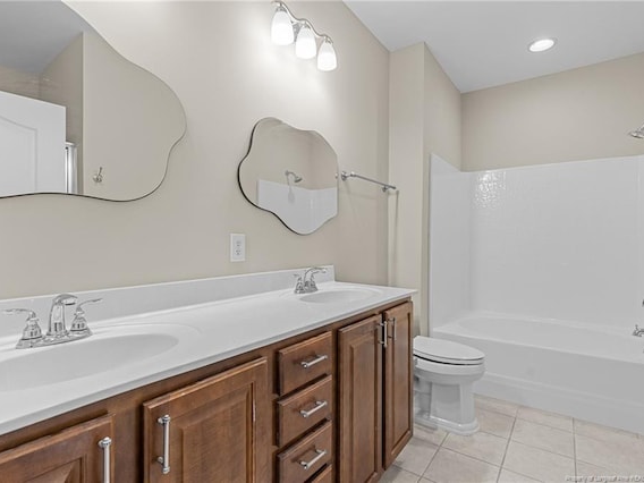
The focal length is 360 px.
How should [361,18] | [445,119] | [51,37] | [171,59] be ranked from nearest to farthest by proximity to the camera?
[51,37] → [171,59] → [361,18] → [445,119]

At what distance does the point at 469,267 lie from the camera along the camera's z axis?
353 centimetres

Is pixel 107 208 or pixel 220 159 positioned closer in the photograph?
pixel 107 208

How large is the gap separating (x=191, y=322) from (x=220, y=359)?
310 mm

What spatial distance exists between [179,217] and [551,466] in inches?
83.8

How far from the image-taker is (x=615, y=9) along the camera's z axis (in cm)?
228

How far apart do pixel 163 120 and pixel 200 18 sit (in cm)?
47

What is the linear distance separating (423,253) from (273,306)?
158cm

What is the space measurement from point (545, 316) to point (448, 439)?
1.73m

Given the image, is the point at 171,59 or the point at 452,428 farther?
the point at 452,428

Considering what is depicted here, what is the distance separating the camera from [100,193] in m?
1.12

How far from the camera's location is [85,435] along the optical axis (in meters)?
0.61

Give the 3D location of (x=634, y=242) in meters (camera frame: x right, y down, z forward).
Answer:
(2.47, 0.00, 2.83)

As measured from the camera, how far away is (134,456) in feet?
2.29

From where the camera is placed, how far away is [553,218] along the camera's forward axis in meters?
3.15

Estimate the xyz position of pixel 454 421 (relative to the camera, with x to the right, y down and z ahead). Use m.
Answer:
(0.79, 1.08, 2.16)

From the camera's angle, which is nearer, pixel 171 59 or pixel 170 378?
pixel 170 378

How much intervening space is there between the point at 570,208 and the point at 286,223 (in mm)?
2649

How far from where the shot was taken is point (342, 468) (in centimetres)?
130

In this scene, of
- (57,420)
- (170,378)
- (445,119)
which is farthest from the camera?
(445,119)

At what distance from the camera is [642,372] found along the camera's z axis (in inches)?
83.9

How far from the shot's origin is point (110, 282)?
1141mm

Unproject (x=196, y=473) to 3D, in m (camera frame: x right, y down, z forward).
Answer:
(-0.27, 0.51, 0.79)
